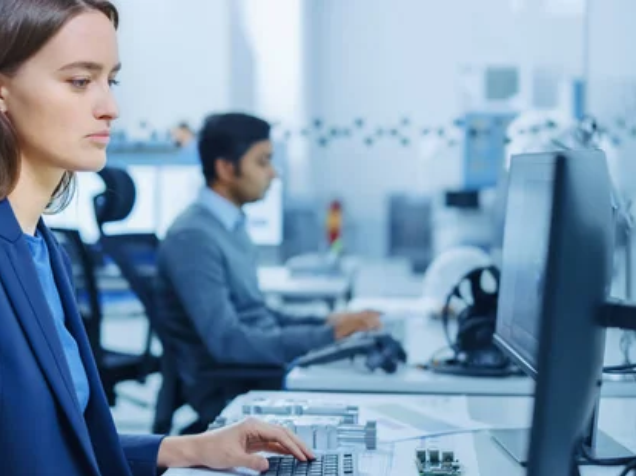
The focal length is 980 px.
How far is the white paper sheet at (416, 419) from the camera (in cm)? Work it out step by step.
Edge pixels: (359, 405), (487, 427)
Actual span ≈ 22.6 cm
Span in the image = √((487 − 359)² + (427 − 405)²) = 130 px
Depth = focal length × actual span / span in the image = 980 × 22.6 / 130 = 170.4 cm
